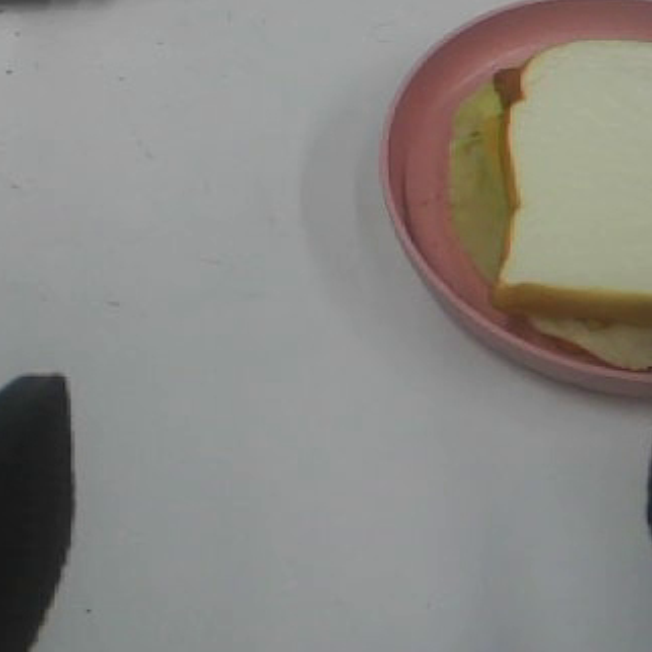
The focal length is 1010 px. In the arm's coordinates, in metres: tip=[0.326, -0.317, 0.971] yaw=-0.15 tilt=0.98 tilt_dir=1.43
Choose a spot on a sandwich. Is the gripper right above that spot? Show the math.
Sandwich: at (636, 191)
Going straight down, the gripper lands: below the picture
Error right in the picture ≈ 0.108 m
Error up in the picture ≈ 0.174 m
Picture right, in the arm's axes = (cos(yaw), sin(yaw)) = (cos(-0.15), sin(-0.15)) = (0.989, -0.149)
Picture up, in the arm's axes = (-sin(yaw), cos(yaw)) = (0.149, 0.989)
Move = error right * picture right + error up * picture up = 0.108 * (0.989, -0.149) + 0.174 * (0.149, 0.989) = (0.133, 0.156) m
Goal = tip + move = (0.326, -0.317) + (0.133, 0.156) = (0.459, -0.161) m
Distance to move = sqrt(0.133^2 + 0.156^2) = 0.205 m
Lined up (within 0.02 m)? 0.205 >= 0.02, so no
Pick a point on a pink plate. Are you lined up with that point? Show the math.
Pink plate: at (414, 140)
Going straight down, the gripper lands: below the picture
Error right in the picture ≈ 0.028 m
Error up in the picture ≈ 0.229 m
Picture right, in the arm's axes = (cos(yaw), sin(yaw)) = (cos(-0.15), sin(-0.15)) = (0.989, -0.149)
Picture up, in the arm's axes = (-sin(yaw), cos(yaw)) = (0.149, 0.989)
Move = error right * picture right + error up * picture up = 0.028 * (0.989, -0.149) + 0.229 * (0.149, 0.989) = (0.062, 0.222) m
Goal = tip + move = (0.326, -0.317) + (0.062, 0.222) = (0.388, -0.095) m
Distance to move = sqrt(0.062^2 + 0.222^2) = 0.230 m
Lined up (within 0.02 m)? 0.230 >= 0.02, so no
